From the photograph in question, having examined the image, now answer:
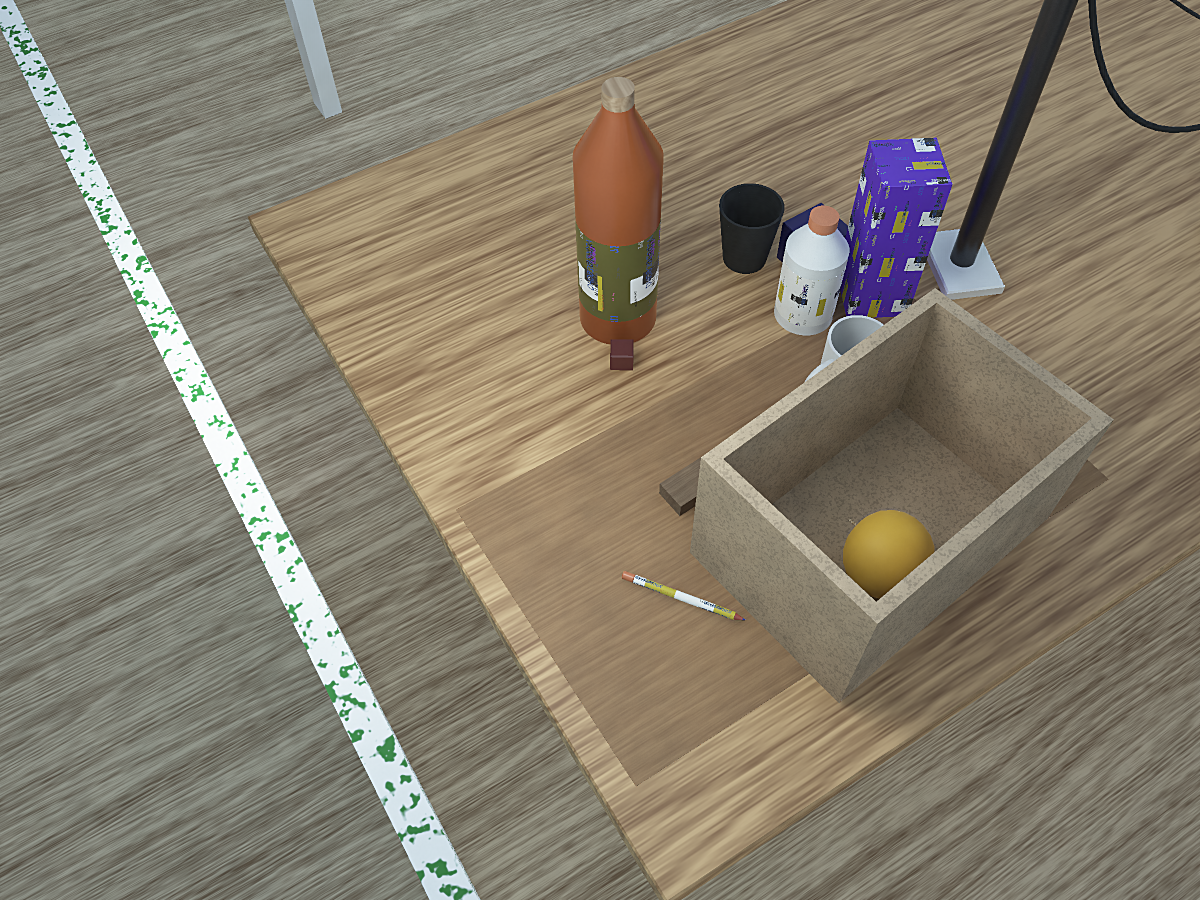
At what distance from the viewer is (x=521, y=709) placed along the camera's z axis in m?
1.64

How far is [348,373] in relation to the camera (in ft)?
3.85

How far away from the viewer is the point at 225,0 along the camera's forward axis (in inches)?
105.65

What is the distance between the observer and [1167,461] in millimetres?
1094

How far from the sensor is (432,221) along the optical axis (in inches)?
51.34

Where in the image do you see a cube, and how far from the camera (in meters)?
(621, 354), 1.150 meters

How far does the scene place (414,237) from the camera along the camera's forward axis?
50.75 inches

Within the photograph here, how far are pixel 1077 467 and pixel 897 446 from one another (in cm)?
19.0

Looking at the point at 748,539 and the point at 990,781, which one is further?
the point at 990,781

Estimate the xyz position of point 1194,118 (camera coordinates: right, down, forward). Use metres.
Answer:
(0.781, -0.436, 1.391)

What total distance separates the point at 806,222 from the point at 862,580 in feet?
1.49

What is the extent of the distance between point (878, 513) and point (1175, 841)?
925 mm

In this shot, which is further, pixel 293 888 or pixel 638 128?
pixel 293 888

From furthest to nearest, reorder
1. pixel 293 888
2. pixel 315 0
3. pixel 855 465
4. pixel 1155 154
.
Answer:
pixel 315 0 → pixel 293 888 → pixel 1155 154 → pixel 855 465

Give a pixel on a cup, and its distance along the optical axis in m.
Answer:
[749,211], 1.239 m

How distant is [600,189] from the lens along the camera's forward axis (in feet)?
3.29

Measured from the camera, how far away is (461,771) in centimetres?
158.2

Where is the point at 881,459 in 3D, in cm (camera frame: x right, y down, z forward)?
(29.1, 1.0, 109.5)

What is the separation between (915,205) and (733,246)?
0.724 ft
